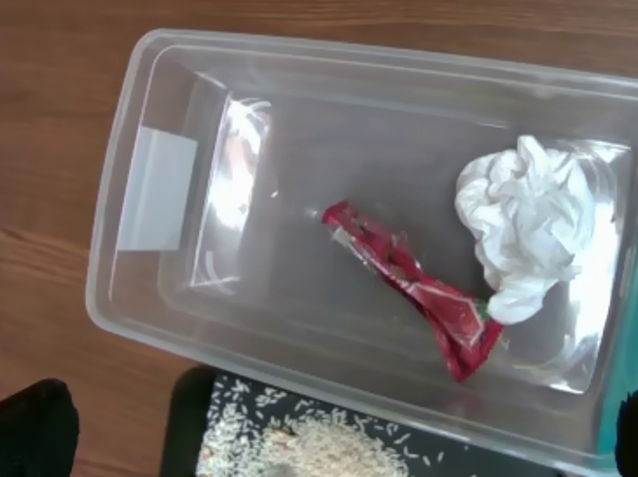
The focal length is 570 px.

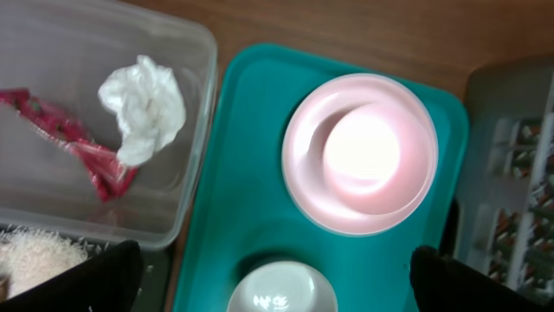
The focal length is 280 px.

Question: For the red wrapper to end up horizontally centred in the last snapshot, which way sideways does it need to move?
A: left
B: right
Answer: B

